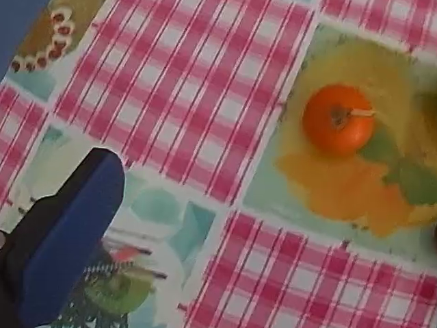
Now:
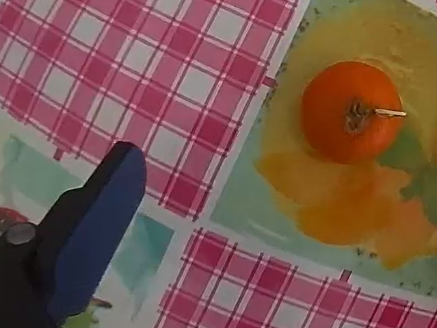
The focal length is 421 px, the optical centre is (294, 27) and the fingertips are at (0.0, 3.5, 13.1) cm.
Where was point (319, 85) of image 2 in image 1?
[314, 101]
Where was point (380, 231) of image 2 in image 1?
[370, 209]
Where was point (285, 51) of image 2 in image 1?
[292, 83]
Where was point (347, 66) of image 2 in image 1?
[332, 86]
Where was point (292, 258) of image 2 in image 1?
[303, 231]
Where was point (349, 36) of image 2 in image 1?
[337, 70]
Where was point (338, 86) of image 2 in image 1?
[325, 99]
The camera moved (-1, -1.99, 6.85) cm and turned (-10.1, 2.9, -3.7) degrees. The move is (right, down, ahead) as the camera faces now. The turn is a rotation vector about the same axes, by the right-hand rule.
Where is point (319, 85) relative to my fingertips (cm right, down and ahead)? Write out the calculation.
Same point in image 1: (314, 101)
Lens distortion: small
Without the rotation = (314, 101) rotated by (10.1, -2.9, 3.7) degrees = (290, 26)
Shift in y = 26 - 85 = -59 px
Pixels from centre = 26 - 27 = -1 px
Depth = (focal length * move down - pixels from centre * move ahead) / shift = (421 * (-1.99) - (-1) * 6.85) / (-59) = (-837.79 - (-6.85)) / (-59) = -830.94 / (-59) = 14.1 cm
Right of the camera = (x - centre x) * depth / focal length = (319 - 294) * 14.1 / 421 = 0.8 cm
Down from the camera = (y - centre y) * depth / focal length = (85 - 27) * 14.1 / 421 = 1.9 cm
From the fingertips = (right, down, depth) - fingertips = (0.8, 1.9, 14.1) - (0.0, 3.5, 13.1) = (0.8, -1.6, 1.0) cm
Between the fingers? maybe
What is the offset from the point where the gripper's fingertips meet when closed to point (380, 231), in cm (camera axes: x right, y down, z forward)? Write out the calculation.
Same point in image 1: (370, 209)
Lens distortion: large, but it mostly cancels out here
Without the rotation = (370, 209) rotated by (10.1, -2.9, 3.7) degrees = (336, 129)
Shift in y = 129 - 231 = -102 px
Pixels from centre = 129 - 27 = 102 px
Depth = (focal length * move down - pixels from centre * move ahead) / shift = (421 * (-1.99) - 102 * 6.85) / (-102) = (-837.79 - 698.7) / (-102) = -1536.49 / (-102) = 15.1 cm
Right of the camera ~ 3.4 cm
Down from the camera ~ 8.1 cm
From the fingertips = (right, down, depth) - fingertips = (3.4, 8.1, 15.1) - (0.0, 3.5, 13.1) = (3.4, 4.6, 2.0) cm
Between the fingers? no
